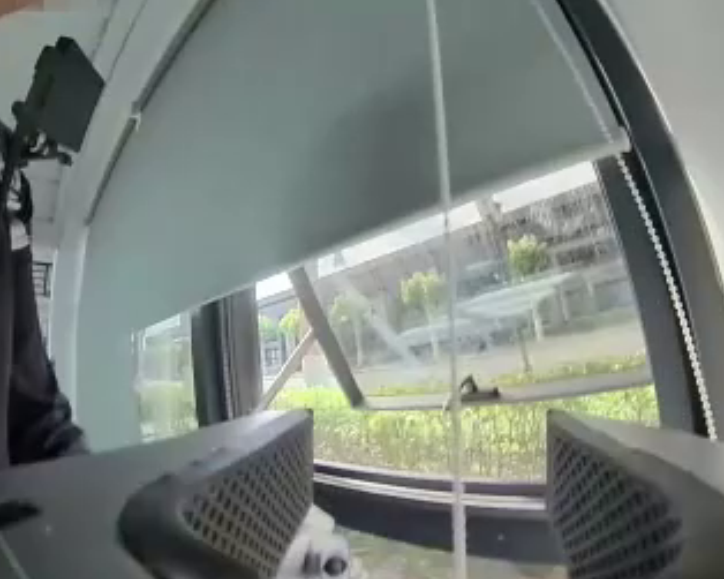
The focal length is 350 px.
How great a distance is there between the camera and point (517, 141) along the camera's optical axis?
326mm

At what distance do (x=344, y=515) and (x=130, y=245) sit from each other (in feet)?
4.590

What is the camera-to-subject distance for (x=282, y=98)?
63.1 cm

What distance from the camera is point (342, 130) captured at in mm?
509

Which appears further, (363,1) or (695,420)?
(363,1)

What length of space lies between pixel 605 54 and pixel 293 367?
947mm

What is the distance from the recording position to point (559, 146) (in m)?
0.296

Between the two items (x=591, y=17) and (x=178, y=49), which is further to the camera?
(x=178, y=49)

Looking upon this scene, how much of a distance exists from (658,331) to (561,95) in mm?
256

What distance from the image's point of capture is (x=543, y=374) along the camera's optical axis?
63.8 cm

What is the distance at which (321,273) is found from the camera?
1016mm

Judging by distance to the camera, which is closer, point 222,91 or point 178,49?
point 222,91

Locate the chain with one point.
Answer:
(443, 164)

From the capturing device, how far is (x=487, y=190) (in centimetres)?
35.4

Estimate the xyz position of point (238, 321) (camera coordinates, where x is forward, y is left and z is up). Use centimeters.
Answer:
(80.4, 28.3, -7.6)

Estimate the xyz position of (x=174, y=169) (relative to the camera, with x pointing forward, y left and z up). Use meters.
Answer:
(1.051, 0.619, 0.370)

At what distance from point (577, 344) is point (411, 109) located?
0.525m

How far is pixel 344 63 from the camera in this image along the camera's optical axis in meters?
0.512
